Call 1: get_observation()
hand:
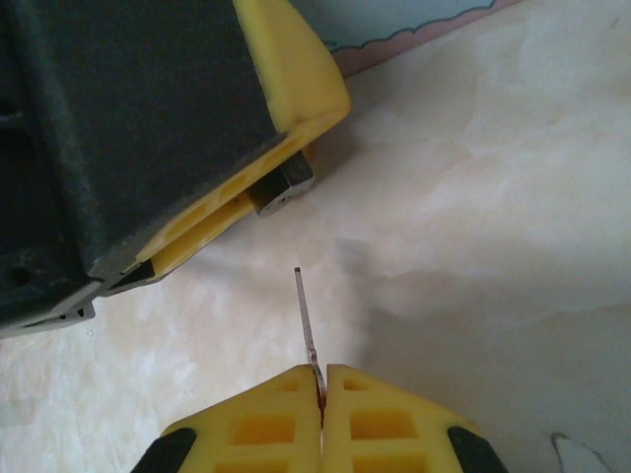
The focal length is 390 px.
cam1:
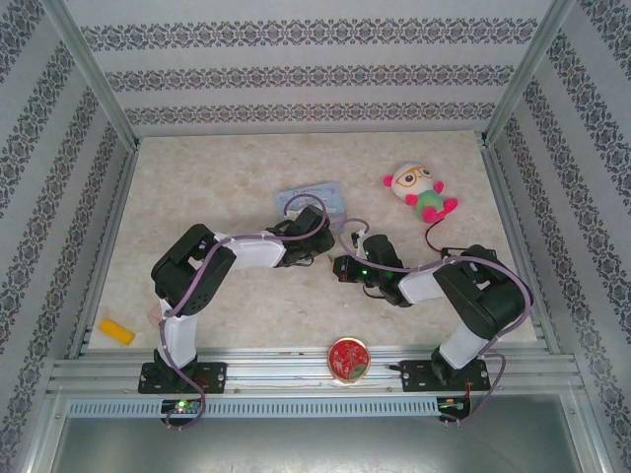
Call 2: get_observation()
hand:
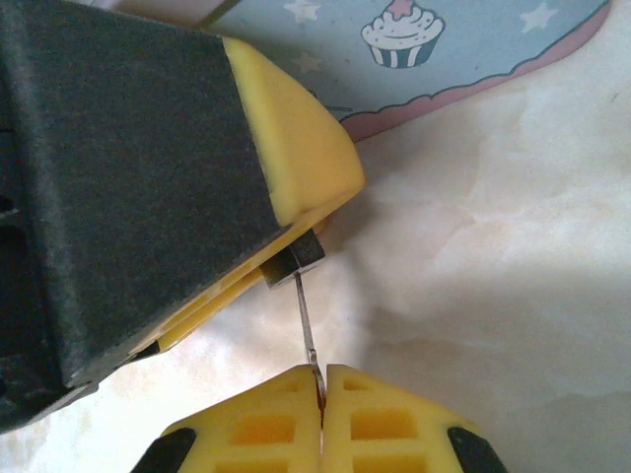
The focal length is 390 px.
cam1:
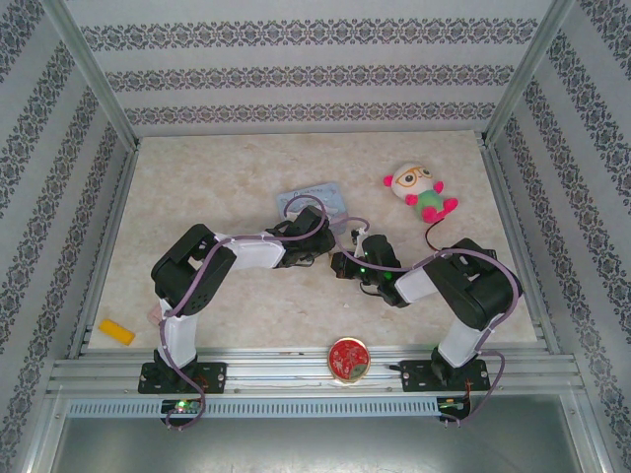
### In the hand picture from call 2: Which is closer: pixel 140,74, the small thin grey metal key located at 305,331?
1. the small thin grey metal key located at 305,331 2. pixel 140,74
2

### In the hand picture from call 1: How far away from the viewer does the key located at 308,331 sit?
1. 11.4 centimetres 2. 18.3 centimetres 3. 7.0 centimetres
1

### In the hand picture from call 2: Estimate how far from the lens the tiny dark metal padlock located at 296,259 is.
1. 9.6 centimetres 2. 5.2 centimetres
1

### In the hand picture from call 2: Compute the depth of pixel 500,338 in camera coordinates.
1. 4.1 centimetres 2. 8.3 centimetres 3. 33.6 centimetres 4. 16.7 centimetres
2

